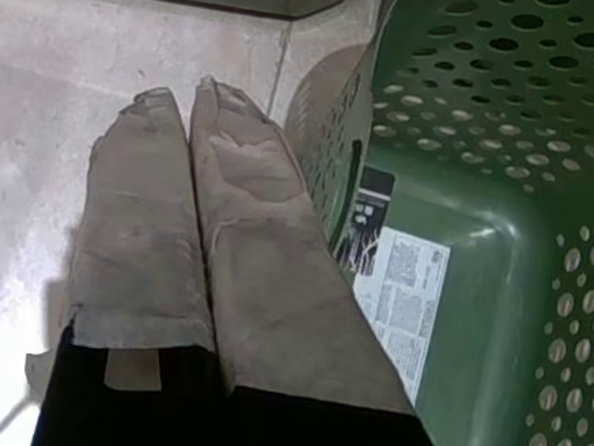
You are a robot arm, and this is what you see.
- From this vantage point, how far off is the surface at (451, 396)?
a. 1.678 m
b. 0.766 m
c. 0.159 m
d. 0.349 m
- b
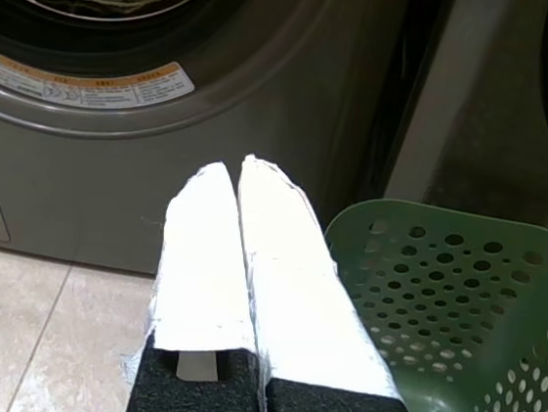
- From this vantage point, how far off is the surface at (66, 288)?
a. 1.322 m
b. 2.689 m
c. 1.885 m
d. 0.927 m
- d
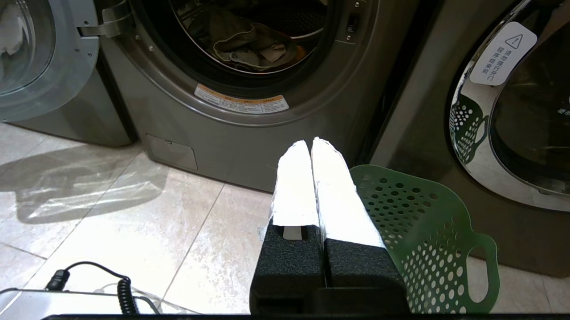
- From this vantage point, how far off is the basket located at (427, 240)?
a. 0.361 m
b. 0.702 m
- b
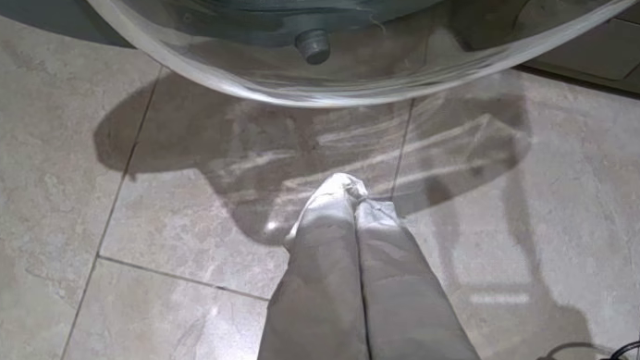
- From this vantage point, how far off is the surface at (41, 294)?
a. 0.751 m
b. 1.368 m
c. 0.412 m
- a
